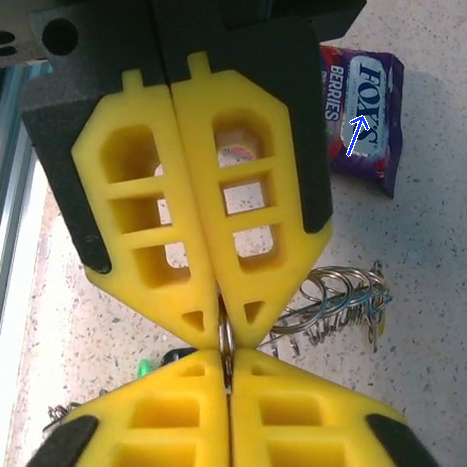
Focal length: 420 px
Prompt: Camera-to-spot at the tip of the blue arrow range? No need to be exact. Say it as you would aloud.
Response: thirty-two centimetres

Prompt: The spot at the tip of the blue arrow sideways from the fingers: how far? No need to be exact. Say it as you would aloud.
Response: right by ten centimetres

